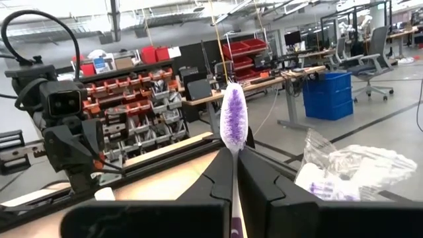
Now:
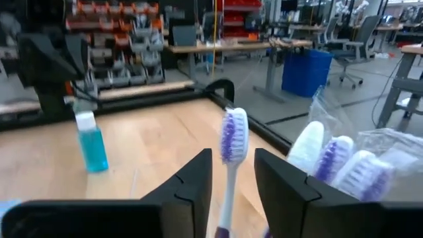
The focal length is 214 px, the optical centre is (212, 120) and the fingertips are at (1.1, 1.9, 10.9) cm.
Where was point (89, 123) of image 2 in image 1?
[106, 197]
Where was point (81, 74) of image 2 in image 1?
[96, 154]
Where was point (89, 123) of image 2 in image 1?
[106, 197]
